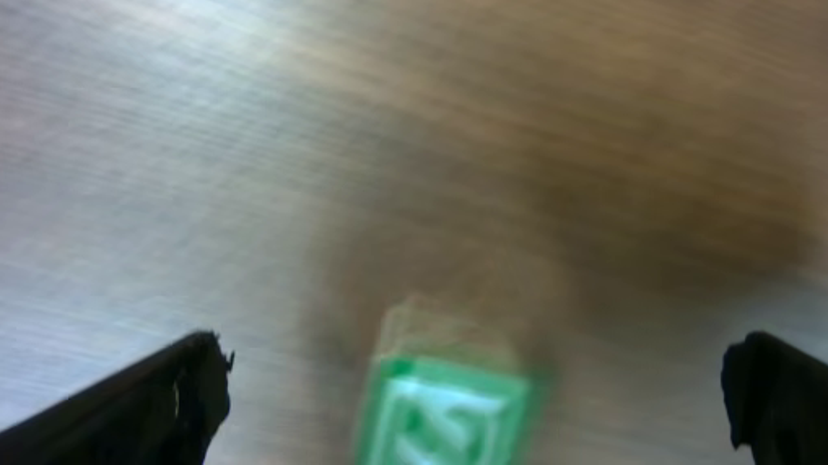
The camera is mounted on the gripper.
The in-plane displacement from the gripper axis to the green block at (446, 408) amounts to 9 mm to the left and 37 mm down.
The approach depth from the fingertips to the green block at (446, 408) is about 20 mm.
